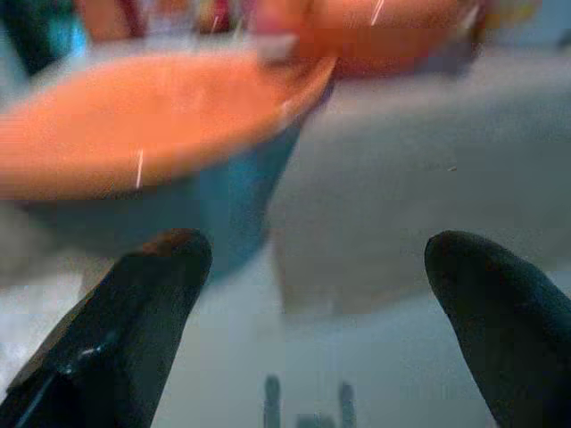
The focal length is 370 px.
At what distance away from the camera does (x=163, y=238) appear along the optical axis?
0.090 m

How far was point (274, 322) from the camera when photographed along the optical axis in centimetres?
31.2

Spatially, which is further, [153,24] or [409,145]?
[153,24]

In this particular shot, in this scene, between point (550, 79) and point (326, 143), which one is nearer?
point (326, 143)

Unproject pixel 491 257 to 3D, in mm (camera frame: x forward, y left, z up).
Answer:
(78, -44, -10)

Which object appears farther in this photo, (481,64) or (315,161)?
(481,64)

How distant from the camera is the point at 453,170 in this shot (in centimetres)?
24.5

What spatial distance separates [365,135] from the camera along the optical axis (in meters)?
0.215

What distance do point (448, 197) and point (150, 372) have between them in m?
0.241

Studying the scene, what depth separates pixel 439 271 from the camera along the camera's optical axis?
0.315 ft

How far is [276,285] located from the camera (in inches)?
11.06

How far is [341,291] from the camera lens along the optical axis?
0.987 feet

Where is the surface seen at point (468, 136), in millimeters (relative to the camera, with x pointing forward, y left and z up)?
(232, -115, 49)

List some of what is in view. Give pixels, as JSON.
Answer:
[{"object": "blue bowl", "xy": [224, 205]}]

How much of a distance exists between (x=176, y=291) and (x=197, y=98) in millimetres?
228

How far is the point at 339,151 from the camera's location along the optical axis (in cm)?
21.6

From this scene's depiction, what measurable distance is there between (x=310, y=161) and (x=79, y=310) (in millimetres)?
168

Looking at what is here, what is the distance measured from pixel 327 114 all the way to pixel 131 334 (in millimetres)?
189
